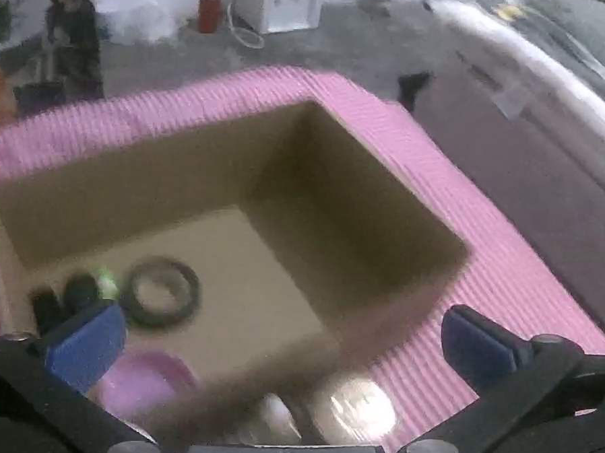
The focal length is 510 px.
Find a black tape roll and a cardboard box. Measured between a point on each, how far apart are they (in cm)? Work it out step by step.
Black tape roll: at (174, 275), depth ≈ 42.7 cm
Cardboard box: at (316, 257), depth ≈ 46.8 cm
Gap in the image plane ≈ 12.5 cm
Depth gap = 46.8 − 42.7 = 4.1 cm
Total distance = √(gap in the image plane² + depth gap²) = √(12.5² + 4.1²) = 13.2 cm
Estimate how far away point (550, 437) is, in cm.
6.2
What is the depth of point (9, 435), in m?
0.062
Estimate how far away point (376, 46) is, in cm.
190.3
